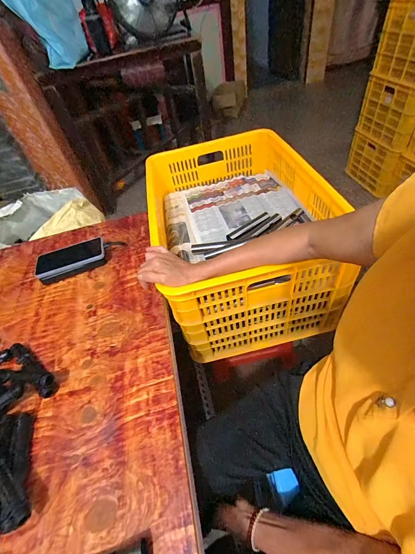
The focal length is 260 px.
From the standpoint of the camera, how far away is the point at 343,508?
35.5cm

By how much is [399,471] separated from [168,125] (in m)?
2.722

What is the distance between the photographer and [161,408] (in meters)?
0.420

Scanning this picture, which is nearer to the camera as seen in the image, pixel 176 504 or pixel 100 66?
pixel 176 504

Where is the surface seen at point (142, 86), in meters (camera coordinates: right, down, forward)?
(-0.481, -1.412, 1.953)

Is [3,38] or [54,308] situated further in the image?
[3,38]

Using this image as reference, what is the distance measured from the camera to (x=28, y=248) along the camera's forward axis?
2.461ft

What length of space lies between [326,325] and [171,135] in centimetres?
246.6

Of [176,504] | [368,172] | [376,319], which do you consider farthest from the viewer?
[368,172]

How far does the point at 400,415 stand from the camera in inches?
8.92

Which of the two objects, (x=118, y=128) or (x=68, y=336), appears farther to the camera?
(x=118, y=128)

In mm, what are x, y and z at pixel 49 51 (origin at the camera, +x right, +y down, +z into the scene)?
(-813, -1159, 1354)

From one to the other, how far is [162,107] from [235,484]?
251.7 cm

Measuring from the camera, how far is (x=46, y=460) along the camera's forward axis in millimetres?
390

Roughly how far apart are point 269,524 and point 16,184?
1.825 meters

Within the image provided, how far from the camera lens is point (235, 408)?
3.135 ft

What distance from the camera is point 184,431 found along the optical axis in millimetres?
397

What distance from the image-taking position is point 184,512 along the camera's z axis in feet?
1.102

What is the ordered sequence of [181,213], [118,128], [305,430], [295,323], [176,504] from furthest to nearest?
1. [118,128]
2. [181,213]
3. [295,323]
4. [305,430]
5. [176,504]

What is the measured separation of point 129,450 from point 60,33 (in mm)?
1856

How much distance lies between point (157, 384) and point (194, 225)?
48.1 centimetres

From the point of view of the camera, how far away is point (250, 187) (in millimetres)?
882

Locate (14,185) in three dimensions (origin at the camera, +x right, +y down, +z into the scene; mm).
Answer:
(-1084, -513, 1476)
